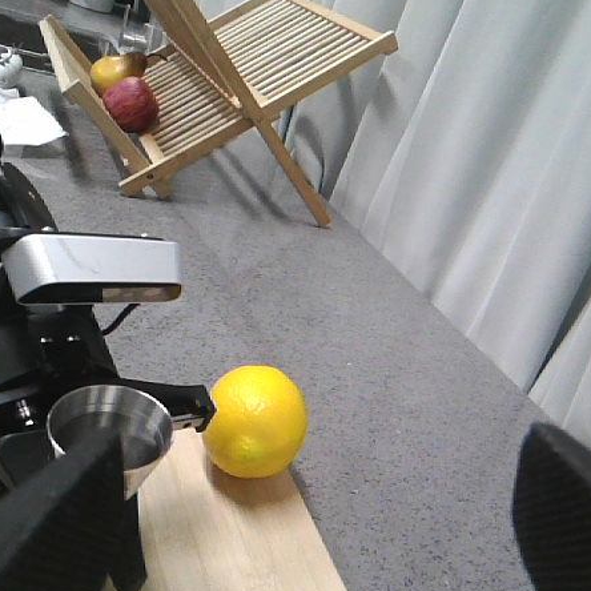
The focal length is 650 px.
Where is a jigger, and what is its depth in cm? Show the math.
Pixel: (93, 407)
Edge pixels: (60, 398), (159, 460)
Span in pixels = √((159 - 60)² + (460 - 398)²) = 117 px
Real span ≈ 4.7 cm
Distance = focal length × real span / span in pixels = 650 × 4.7 / 117 = 26.1 cm
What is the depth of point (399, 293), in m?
0.808
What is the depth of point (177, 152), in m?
0.811
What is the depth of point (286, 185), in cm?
104.8
